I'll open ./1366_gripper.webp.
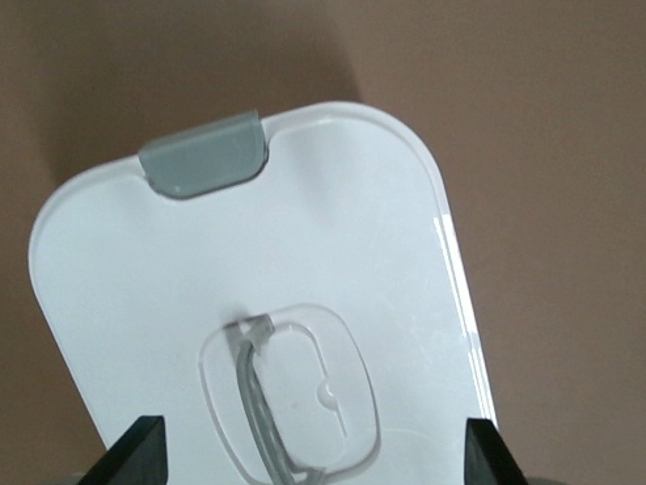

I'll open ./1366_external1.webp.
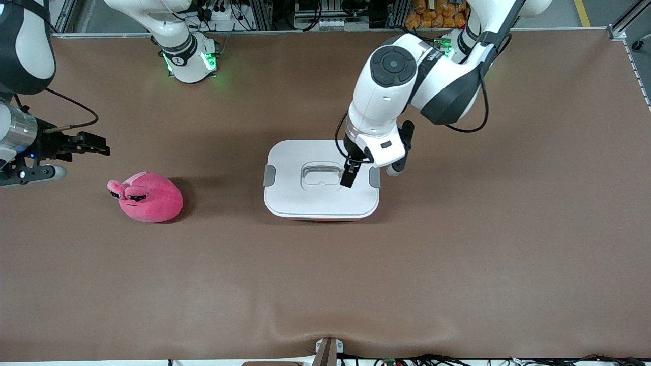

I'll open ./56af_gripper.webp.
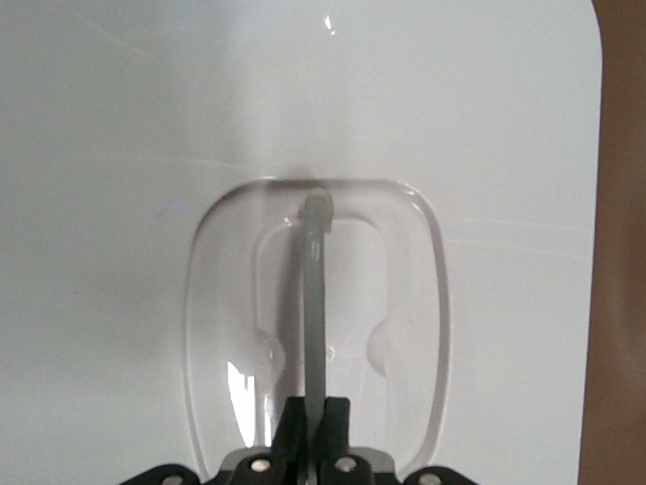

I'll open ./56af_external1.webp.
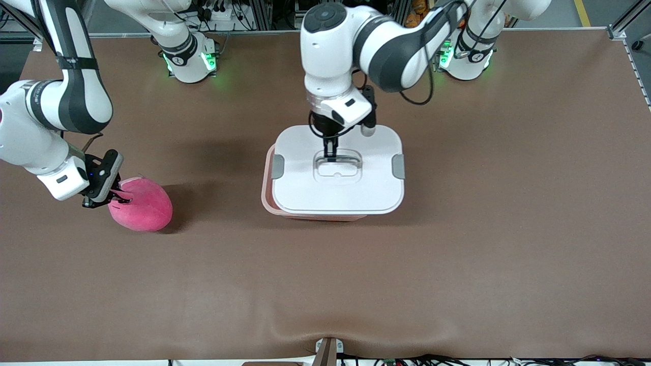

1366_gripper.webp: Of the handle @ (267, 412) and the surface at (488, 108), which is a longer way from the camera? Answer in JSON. {"value": "surface at (488, 108)"}
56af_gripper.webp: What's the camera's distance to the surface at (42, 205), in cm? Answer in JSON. {"value_cm": 17.4}
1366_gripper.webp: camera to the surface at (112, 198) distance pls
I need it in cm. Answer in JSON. {"value_cm": 27.0}
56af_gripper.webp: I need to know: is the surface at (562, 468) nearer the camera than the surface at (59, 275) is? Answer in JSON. {"value": false}
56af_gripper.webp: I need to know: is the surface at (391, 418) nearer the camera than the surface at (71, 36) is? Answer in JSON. {"value": false}
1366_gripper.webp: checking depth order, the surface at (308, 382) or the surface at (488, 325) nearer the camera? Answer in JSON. {"value": "surface at (308, 382)"}
